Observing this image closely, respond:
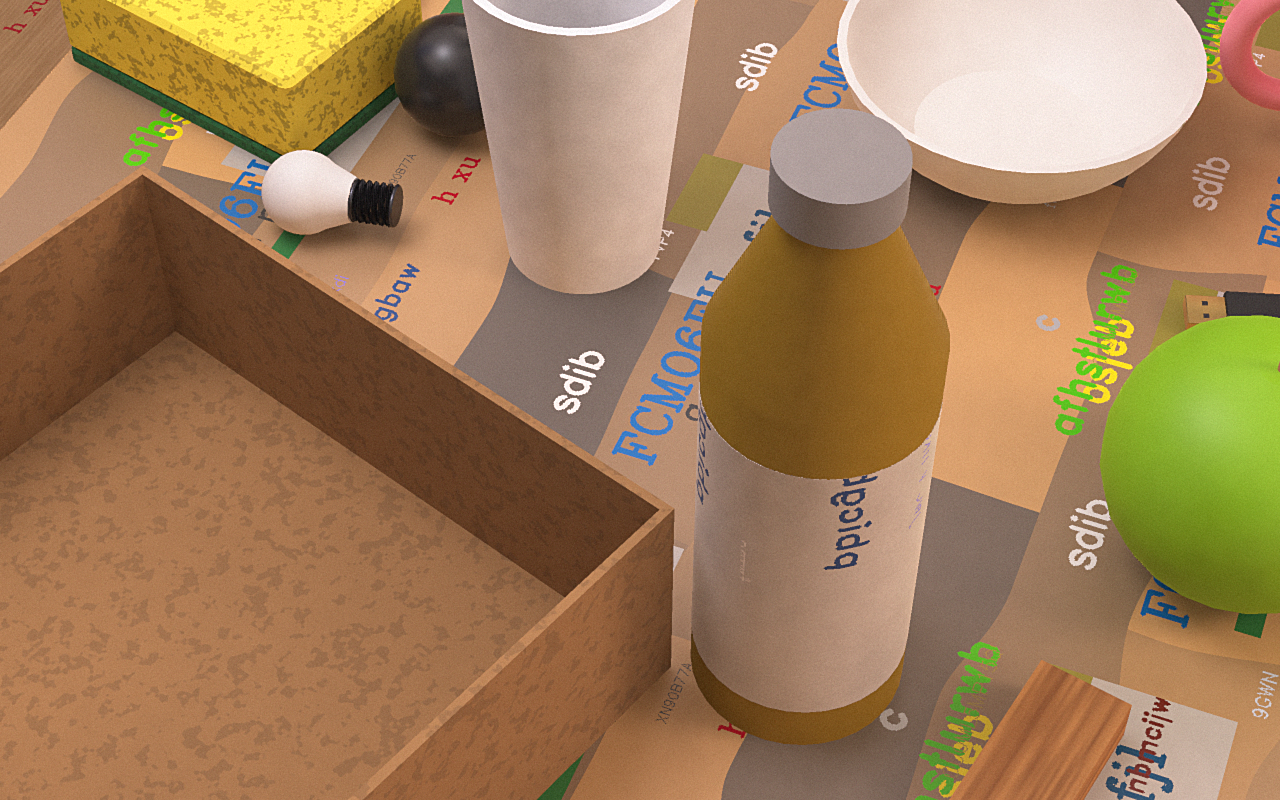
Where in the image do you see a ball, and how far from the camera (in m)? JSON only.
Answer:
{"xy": [439, 77], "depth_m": 0.734}

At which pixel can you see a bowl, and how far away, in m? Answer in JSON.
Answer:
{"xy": [1025, 88], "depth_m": 0.774}

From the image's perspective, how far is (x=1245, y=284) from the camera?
719 millimetres

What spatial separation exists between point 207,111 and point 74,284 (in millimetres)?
121

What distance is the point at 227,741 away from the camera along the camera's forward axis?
23.70 inches

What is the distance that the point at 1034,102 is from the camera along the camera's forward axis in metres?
0.769

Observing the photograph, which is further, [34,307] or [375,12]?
[375,12]

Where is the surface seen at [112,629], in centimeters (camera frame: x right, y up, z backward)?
(-14.2, -6.2, -62.6)

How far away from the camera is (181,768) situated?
0.597m

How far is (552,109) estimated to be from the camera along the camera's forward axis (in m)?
0.651

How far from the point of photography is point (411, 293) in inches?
28.15

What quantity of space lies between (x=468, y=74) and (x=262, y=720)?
0.230m

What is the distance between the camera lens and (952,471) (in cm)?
66.8

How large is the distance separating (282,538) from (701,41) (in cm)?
25.0

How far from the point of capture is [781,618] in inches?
22.30

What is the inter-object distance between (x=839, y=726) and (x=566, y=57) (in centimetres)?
19.4

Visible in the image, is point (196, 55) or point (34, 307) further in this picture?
point (196, 55)

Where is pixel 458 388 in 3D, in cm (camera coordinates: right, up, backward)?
(-4.7, 0.3, -60.4)
